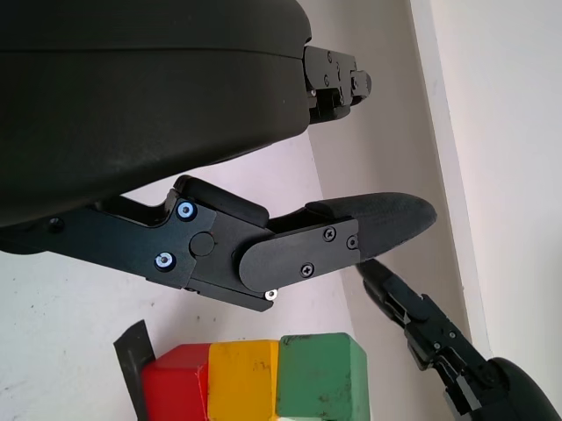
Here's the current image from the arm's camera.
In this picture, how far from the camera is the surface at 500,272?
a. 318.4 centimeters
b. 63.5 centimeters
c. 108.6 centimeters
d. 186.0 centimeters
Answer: b
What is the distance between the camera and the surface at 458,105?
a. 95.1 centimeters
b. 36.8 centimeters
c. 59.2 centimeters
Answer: c
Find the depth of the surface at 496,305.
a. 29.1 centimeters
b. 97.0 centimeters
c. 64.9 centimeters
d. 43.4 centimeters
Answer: c
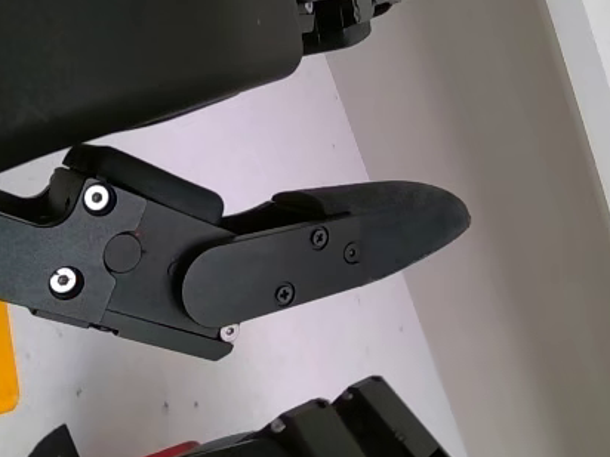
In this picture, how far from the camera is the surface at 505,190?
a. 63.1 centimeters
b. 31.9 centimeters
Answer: a
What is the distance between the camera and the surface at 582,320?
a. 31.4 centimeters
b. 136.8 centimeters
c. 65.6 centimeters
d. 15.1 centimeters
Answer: c
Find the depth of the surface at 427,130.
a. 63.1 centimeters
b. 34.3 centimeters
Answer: a
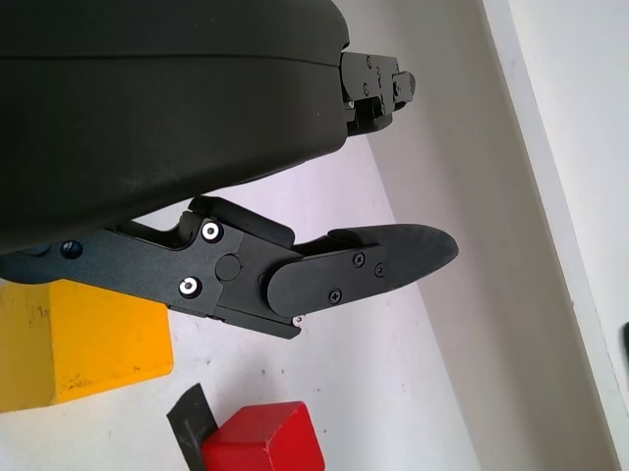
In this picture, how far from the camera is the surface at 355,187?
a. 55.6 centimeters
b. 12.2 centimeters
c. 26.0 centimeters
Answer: a
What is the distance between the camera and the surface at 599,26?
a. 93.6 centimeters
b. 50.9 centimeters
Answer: b
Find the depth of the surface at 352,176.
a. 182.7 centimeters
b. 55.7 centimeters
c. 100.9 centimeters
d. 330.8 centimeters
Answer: b
